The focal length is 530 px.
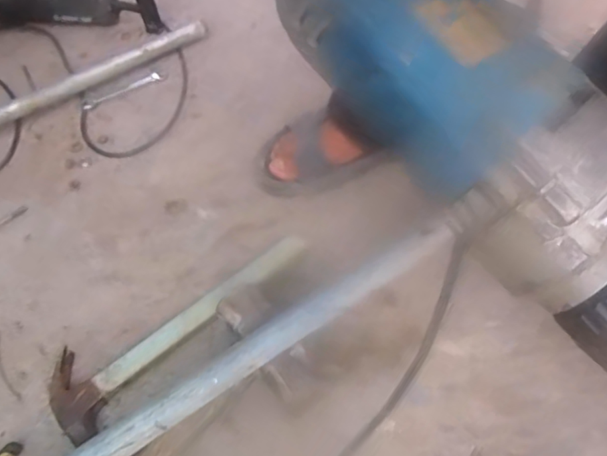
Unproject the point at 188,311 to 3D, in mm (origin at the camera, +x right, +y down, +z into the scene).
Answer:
(-132, 96, 611)

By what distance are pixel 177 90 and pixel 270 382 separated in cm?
54.1

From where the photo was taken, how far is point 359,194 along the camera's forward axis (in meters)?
0.71

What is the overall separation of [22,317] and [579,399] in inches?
24.98

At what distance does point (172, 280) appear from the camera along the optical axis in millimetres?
650

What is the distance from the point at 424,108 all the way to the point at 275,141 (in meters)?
0.56

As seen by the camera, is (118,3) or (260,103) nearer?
(260,103)

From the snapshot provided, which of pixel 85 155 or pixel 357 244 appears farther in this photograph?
pixel 85 155

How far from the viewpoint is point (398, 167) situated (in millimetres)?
717

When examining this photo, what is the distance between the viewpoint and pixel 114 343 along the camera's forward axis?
0.61m

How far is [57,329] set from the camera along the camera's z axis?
63.1 cm

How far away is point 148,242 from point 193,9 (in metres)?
0.49

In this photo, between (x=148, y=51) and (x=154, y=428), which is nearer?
(x=154, y=428)

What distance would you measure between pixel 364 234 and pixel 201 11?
0.56 metres

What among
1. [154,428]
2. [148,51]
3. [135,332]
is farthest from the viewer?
[148,51]

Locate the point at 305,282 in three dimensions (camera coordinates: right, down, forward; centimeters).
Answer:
(0.2, 6.4, 62.0)

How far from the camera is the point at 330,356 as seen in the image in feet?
2.02

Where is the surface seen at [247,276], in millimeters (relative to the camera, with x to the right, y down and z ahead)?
(-67, 59, 639)

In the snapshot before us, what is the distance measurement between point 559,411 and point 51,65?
947 mm

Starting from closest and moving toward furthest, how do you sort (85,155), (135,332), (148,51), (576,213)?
(576,213) → (135,332) → (85,155) → (148,51)

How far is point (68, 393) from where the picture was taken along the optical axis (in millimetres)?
558

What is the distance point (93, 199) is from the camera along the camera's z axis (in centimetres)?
75.4

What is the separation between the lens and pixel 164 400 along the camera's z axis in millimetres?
489
